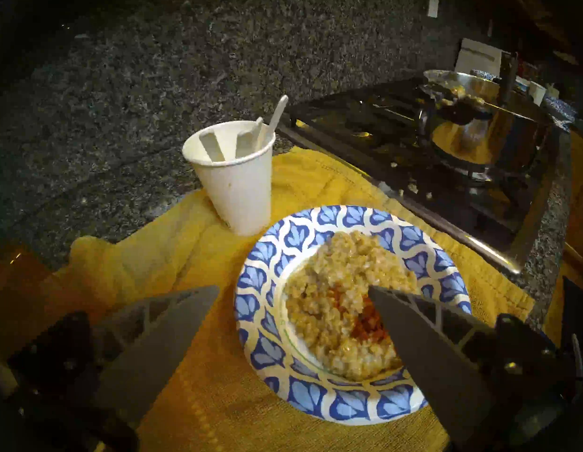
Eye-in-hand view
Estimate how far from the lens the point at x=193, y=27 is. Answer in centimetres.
34.7 cm
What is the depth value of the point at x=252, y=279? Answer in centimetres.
18.0 cm
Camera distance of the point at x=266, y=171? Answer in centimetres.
21.8 cm
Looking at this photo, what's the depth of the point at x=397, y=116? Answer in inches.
17.8 in
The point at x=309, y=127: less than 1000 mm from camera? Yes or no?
yes
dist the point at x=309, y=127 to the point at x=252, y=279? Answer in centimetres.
37.0 cm
